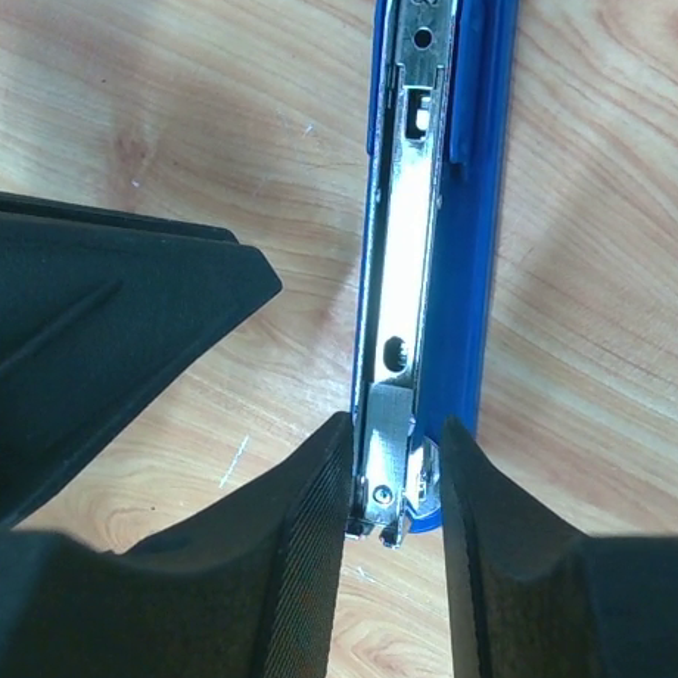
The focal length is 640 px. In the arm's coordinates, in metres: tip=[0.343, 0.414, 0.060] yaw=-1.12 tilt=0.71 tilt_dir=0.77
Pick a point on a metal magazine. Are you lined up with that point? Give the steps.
Metal magazine: at (398, 317)
Where the gripper would land if lowered straight down: (394, 426)
Gap right in the picture ≈ 0.001 m
Gap up in the picture ≈ 0.026 m
Picture right, in the arm's axes = (cos(yaw), sin(yaw)) = (cos(-1.12), sin(-1.12)) = (0.436, -0.900)
Picture up, in the arm's axes = (-sin(yaw), cos(yaw)) = (0.900, 0.436)
Move = gap right × picture right + gap up × picture up = 0.001 × (0.436, -0.900) + 0.026 × (0.900, 0.436) = (0.024, 0.010) m
Target = tip + move = (0.343, 0.414) + (0.024, 0.010) = (0.367, 0.424) m
Distance to move = √(0.024² + 0.010²) = 0.026 m
Lined up (within 0.02 m)? 0.026 ≥ 0.02, so no
